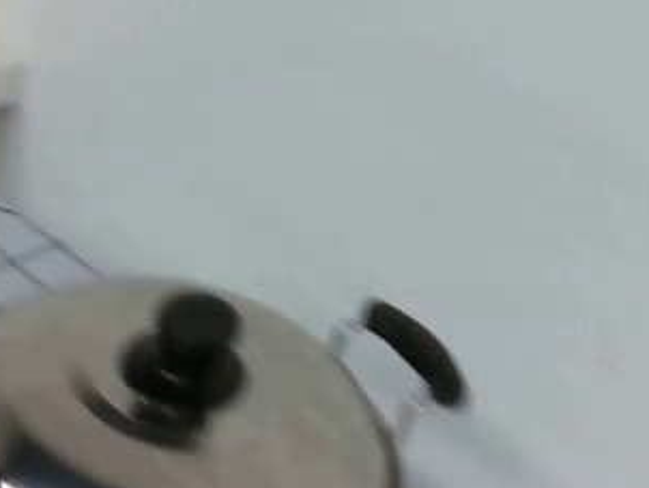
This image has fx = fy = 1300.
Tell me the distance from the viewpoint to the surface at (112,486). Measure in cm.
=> 49.2 centimeters.
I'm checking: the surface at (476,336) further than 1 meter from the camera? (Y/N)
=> N.
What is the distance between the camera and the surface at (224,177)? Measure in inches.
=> 33.3 inches.
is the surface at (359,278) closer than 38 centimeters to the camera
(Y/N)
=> N.
